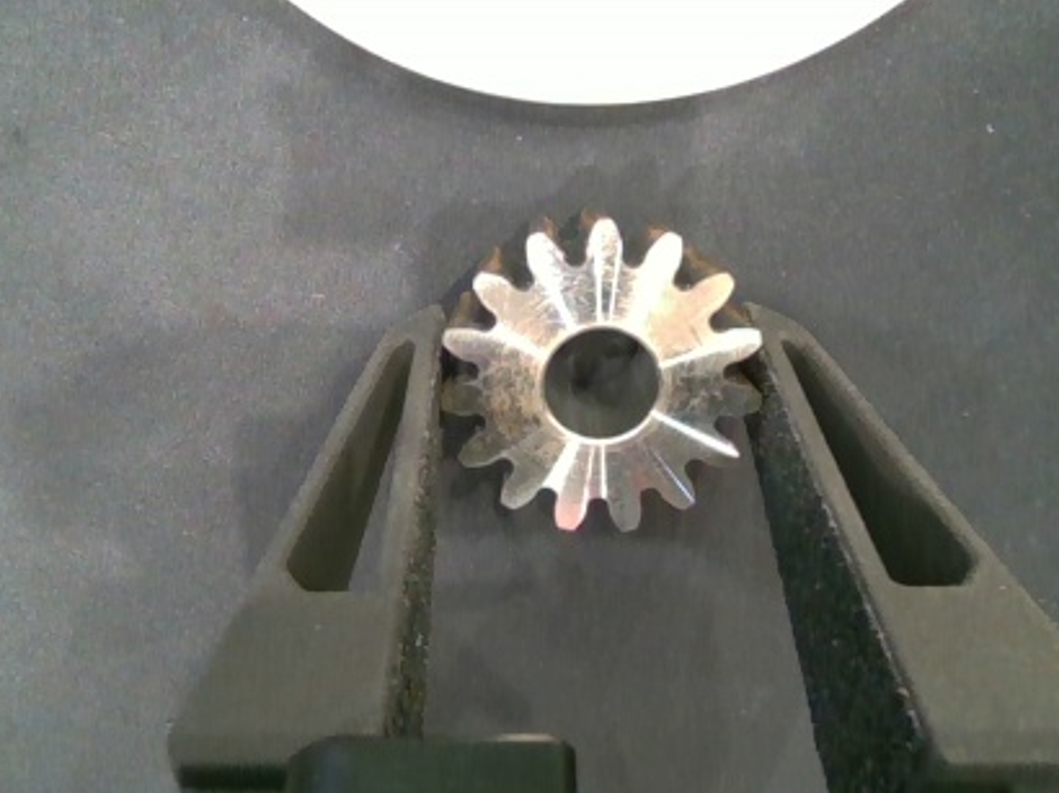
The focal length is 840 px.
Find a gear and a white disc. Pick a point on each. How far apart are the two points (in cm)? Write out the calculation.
Gear: pixel (600, 319), depth ≈ 10.9 cm
White disc: pixel (572, 6), depth ≈ 11.0 cm
Offset across the image ≈ 4.1 cm
Depth offset = 11.0 - 10.9 = 0.1 cm
Distance = √(offset across the image² + depth offset²) = √(4.1² + 0.1²) = 4.1 cm
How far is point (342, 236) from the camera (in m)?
0.126
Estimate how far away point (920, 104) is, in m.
0.119
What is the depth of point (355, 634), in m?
0.071
